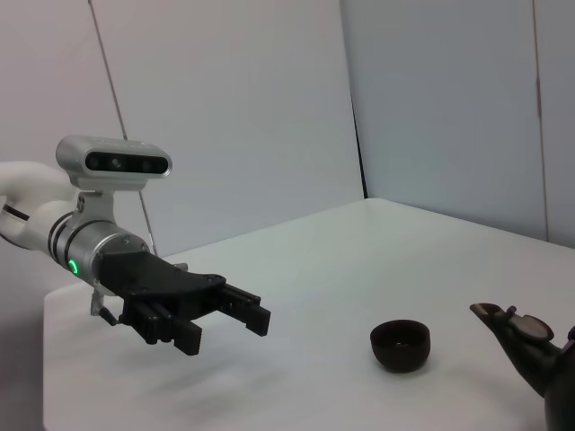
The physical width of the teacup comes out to 48 mm.
